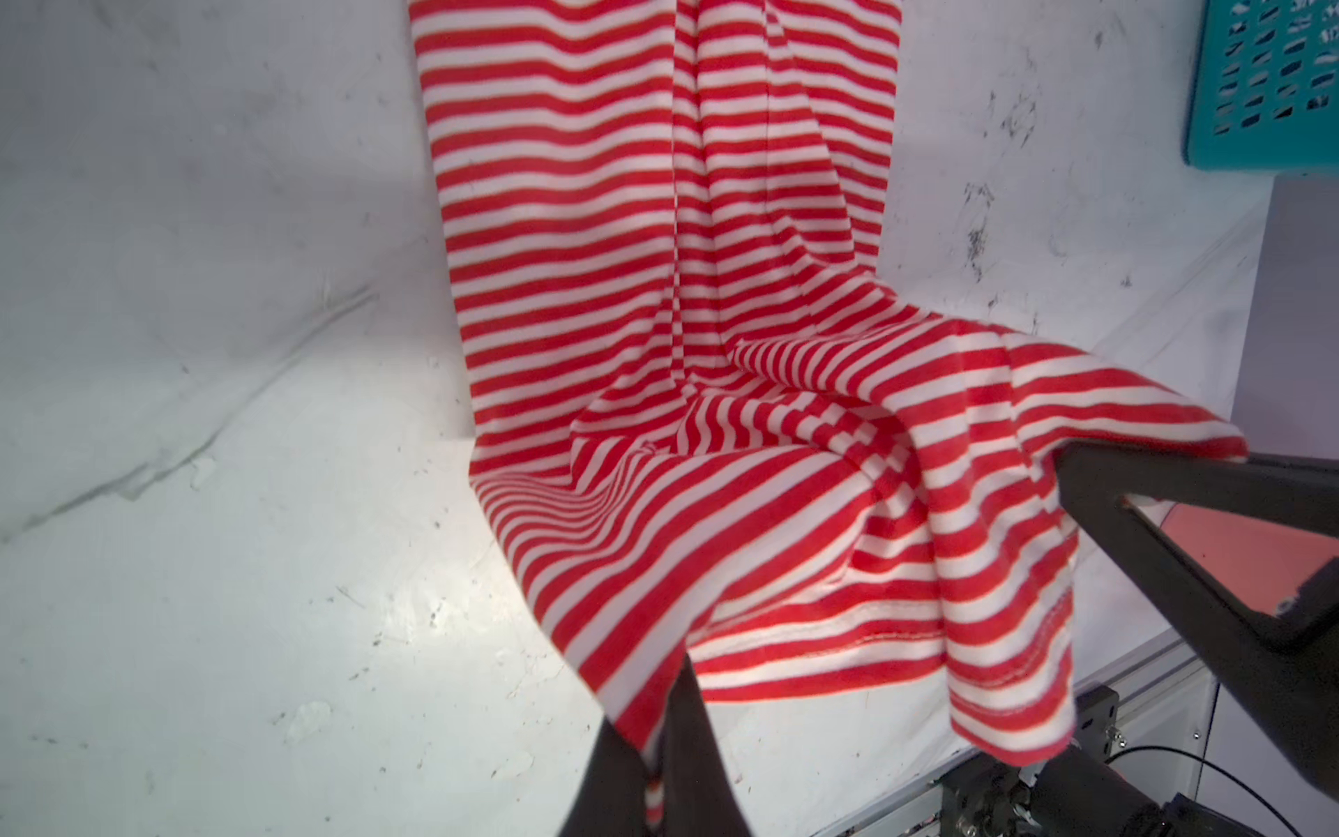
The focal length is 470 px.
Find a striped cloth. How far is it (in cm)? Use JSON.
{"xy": [797, 428], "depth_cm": 14.0}
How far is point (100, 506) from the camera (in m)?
0.143
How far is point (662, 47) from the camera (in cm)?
17.0
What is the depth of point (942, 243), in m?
0.253
